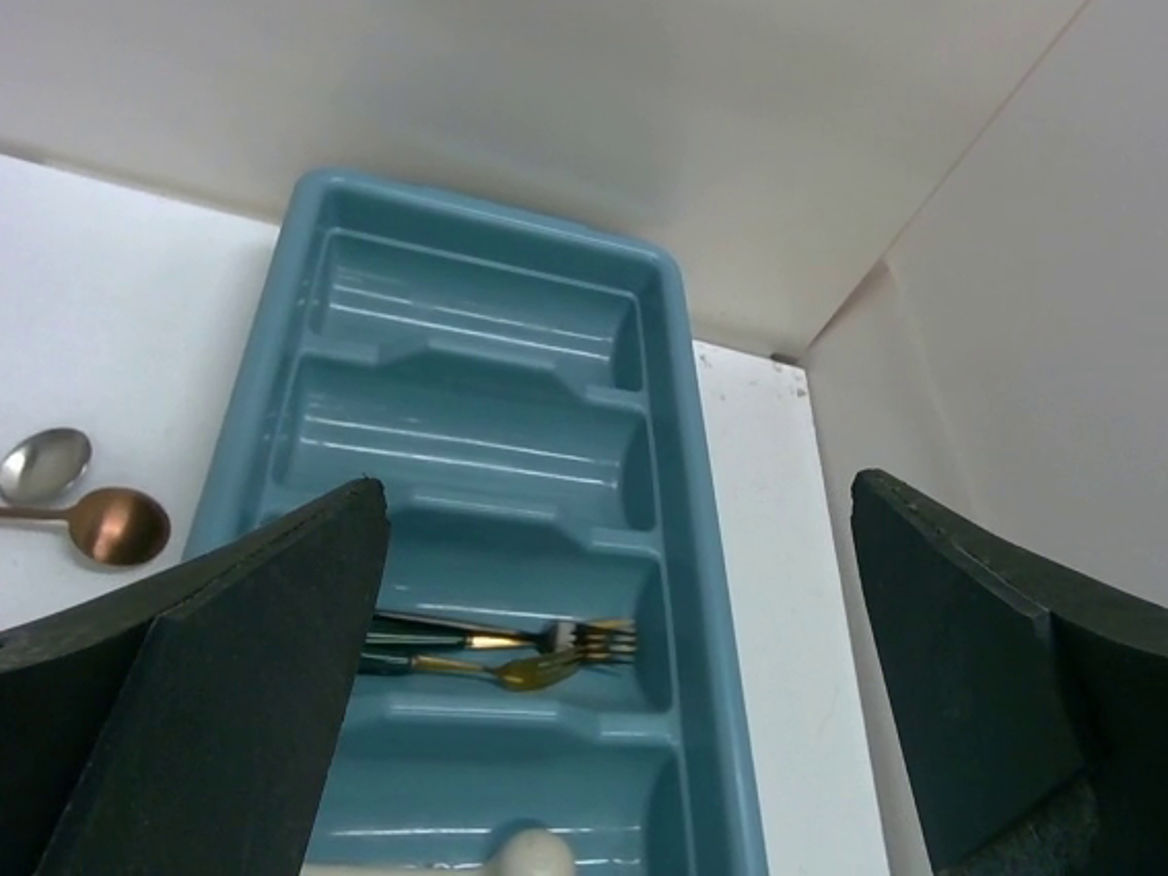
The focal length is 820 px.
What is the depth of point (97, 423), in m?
0.507
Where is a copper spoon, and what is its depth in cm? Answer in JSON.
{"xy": [118, 526], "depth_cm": 46.8}
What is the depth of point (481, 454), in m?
0.581
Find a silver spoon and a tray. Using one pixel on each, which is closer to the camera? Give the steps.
Silver spoon: at (46, 462), depth ≈ 46.9 cm
Tray: at (466, 351), depth ≈ 55.5 cm
Compare the depths: 46.9 < 55.5
Answer: silver spoon
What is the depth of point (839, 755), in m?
0.562
